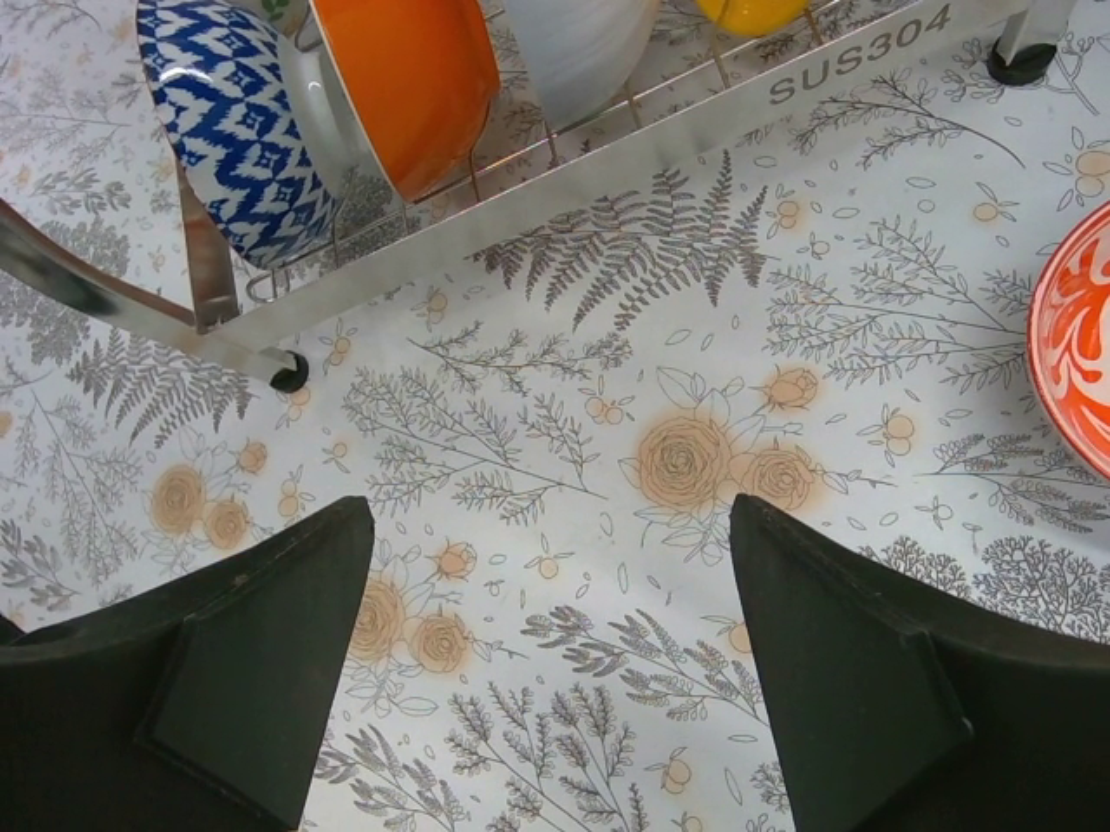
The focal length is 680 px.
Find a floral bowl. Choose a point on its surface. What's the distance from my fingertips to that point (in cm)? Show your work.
Where the fingertips would meet: at (549, 511), depth ≈ 14.9 cm
Floral bowl: at (205, 51), depth ≈ 25.4 cm
Ahead = object depth - fingertip depth = 25.4 - 14.9 = 10.5 cm
Right of the fingertips ≈ -13.1 cm
Down from the fingertips ≈ -16.0 cm
Total distance = √(ahead² + right² + down²) = √(10.5² + (-13.1)² + (-16.0)²) = 23.2 cm
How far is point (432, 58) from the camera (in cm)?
25.1
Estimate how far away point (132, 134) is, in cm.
47.1
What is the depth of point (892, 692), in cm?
7.7
